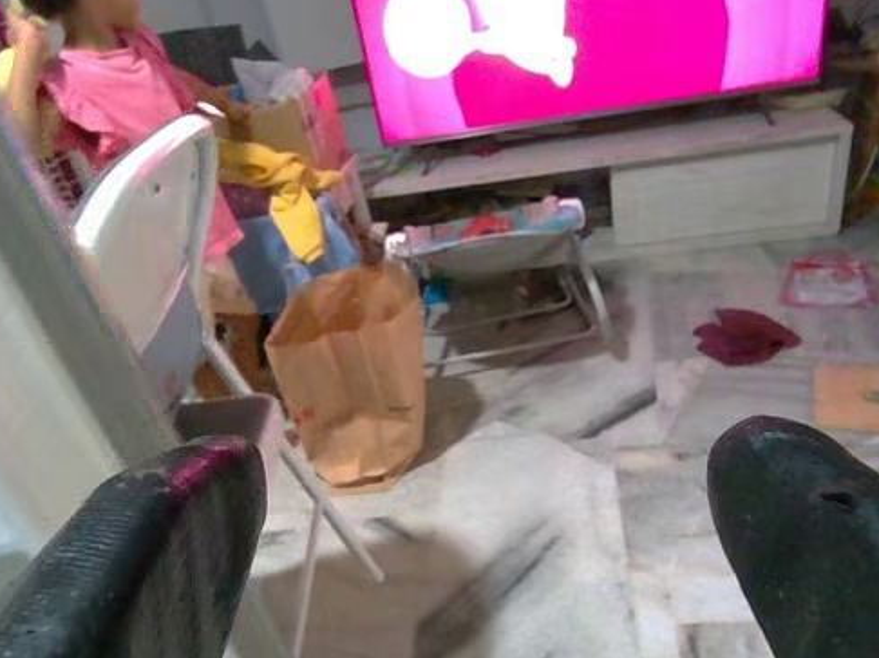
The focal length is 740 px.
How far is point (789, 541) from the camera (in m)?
0.082
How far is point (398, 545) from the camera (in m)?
1.270
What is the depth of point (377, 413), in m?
1.357
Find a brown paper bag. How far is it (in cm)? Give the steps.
Position in the image: (351, 373)
Edges: (326, 275), (394, 477)
Apparent size = sqrt((394 - 326)^2 + (477 - 275)^2) = 213 px
True size ≈ 40.5 cm
Distance = focal length * true size / apparent size = 740 * 40.5 / 213 = 140.7 cm
